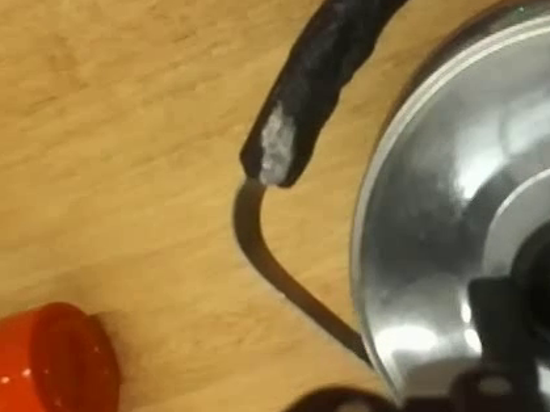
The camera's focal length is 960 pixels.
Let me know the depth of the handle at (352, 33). It's about 21.4 cm away.
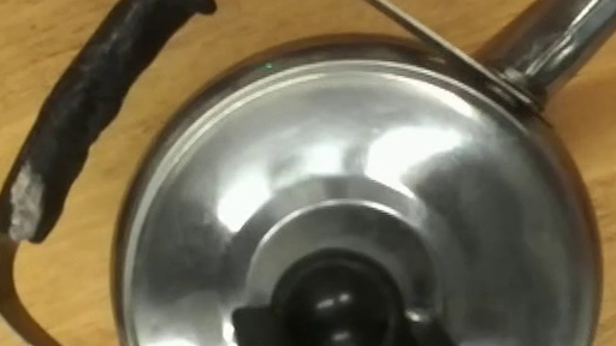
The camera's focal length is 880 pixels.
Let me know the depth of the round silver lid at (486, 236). It's about 17.6 cm away.
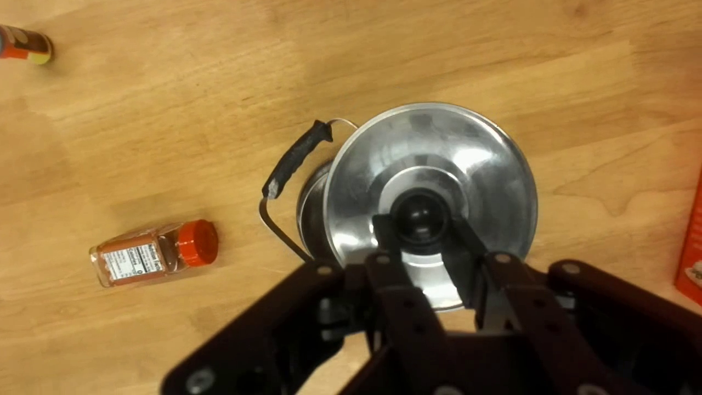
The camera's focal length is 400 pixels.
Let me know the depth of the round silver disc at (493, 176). It's about 17.0 cm away.
